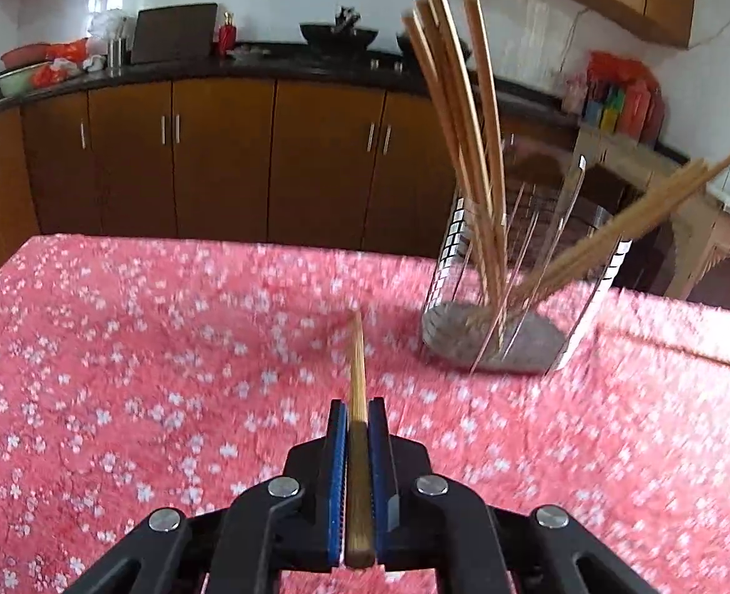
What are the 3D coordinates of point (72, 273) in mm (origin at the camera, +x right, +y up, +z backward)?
(-294, 27, -308)

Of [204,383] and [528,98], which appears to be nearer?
[204,383]

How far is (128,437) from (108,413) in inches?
1.02

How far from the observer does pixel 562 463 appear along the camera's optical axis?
9.11 inches

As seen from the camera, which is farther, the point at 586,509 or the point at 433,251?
the point at 433,251

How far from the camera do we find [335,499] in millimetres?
75

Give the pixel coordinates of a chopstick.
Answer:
(357, 371)

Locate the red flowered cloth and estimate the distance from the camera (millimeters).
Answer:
(110, 377), 229 millimeters

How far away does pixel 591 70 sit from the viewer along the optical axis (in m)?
1.541

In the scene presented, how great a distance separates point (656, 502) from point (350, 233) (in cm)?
141.9

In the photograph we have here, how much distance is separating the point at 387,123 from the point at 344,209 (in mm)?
374

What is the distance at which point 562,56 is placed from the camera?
5.171ft

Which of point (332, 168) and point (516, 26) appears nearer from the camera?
point (332, 168)

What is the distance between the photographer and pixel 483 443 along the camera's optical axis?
241 millimetres

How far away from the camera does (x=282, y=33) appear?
1.470 metres

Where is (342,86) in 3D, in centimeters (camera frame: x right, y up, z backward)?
(-7.3, 71.9, -117.7)

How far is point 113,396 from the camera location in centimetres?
21.7

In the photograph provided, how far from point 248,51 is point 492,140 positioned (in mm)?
1689

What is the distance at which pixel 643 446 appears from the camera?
24.8cm

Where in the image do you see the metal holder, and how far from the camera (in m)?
(523,296), 0.290 m
